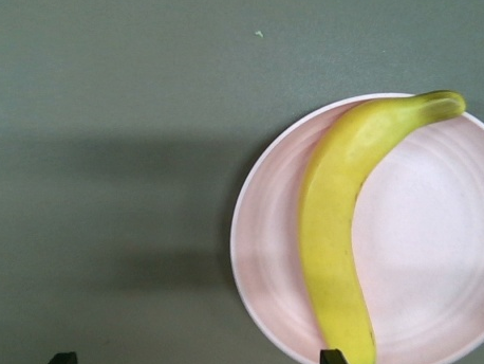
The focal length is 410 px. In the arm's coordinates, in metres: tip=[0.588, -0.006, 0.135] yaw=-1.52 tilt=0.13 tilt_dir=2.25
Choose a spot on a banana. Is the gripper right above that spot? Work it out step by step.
Banana: pixel (335, 228)
Where the gripper would land: (229, 253)
Offset right in the image ≈ 0.070 m
Offset up in the image ≈ 0.029 m
Image right, in the arm's axes = (cos(yaw), sin(yaw)) = (cos(-1.52), sin(-1.52)) = (0.051, -0.999)
Image up, in the arm's axes = (-sin(yaw), cos(yaw)) = (0.999, 0.051)
Move = offset right × image right + offset up × image up = 0.070 × (0.051, -0.999) + 0.029 × (0.999, 0.051) = (0.033, -0.068) m
Goal = tip + move = (0.588, -0.006) + (0.033, -0.068) = (0.621, -0.074) m
Distance to move = √(0.033² + (-0.068)²) = 0.076 m
Lined up (within 0.02 m)? 0.076 ≥ 0.02, so no
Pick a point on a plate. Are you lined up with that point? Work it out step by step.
Plate: pixel (446, 251)
Where the gripper would land: (229, 253)
Offset right in the image ≈ 0.151 m
Offset up in the image ≈ 0.006 m
Image right, in the arm's axes = (cos(yaw), sin(yaw)) = (cos(-1.52), sin(-1.52)) = (0.051, -0.999)
Image up, in the arm's axes = (-sin(yaw), cos(yaw)) = (0.999, 0.051)
Move = offset right × image right + offset up × image up = 0.151 × (0.051, -0.999) + 0.006 × (0.999, 0.051) = (0.014, -0.151) m
Goal = tip + move = (0.588, -0.006) + (0.014, -0.151) = (0.602, -0.157) m
Distance to move = √(0.014² + (-0.151)²) = 0.152 m
Lined up (within 0.02 m)? 0.152 ≥ 0.02, so no
